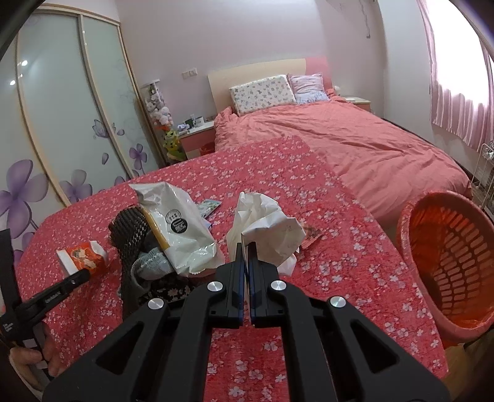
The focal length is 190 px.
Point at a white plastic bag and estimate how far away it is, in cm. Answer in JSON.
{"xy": [259, 221], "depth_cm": 12.7}
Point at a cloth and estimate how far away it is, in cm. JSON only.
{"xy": [354, 261], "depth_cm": 17.5}
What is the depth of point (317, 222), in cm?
23.3
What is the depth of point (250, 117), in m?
1.680
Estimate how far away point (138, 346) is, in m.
0.041
